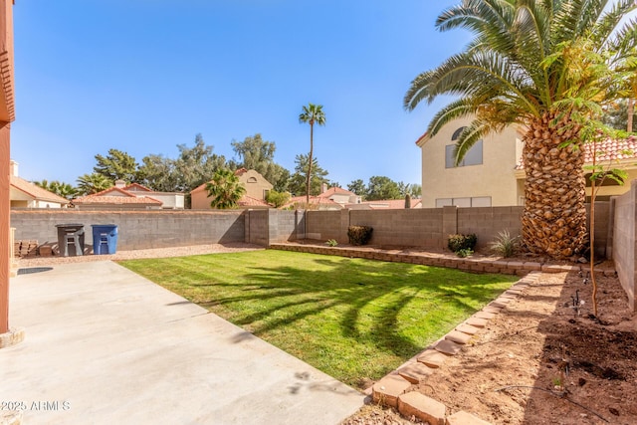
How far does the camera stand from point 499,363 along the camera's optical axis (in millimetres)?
2865

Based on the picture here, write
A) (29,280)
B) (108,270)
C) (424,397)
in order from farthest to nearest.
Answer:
(108,270) → (29,280) → (424,397)

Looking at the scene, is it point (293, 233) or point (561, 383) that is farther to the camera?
point (293, 233)

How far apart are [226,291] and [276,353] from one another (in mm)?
3031

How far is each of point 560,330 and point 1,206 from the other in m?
6.57

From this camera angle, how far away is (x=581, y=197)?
311 inches

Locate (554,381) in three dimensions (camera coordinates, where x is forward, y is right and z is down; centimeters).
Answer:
(249, 195, 139)

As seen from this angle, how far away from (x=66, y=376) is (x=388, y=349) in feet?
10.5

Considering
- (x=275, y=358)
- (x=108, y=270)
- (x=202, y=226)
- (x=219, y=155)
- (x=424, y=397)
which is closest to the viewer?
(x=424, y=397)

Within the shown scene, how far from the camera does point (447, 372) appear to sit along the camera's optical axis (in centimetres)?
273

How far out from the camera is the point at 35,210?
11.4 m

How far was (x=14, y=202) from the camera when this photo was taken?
21219 millimetres

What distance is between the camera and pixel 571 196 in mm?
7840

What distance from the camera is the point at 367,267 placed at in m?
8.91

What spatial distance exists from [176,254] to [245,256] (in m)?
2.95

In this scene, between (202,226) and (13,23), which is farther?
(202,226)

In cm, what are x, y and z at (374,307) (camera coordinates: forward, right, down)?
(489, 91, 153)

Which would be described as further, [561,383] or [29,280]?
[29,280]

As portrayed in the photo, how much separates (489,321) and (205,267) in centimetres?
750

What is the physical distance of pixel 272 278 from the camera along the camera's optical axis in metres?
7.23

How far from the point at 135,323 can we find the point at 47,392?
5.53 ft

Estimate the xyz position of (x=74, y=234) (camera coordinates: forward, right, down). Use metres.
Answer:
(10.95, -8.86, 0.79)

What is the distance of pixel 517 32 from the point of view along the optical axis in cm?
737
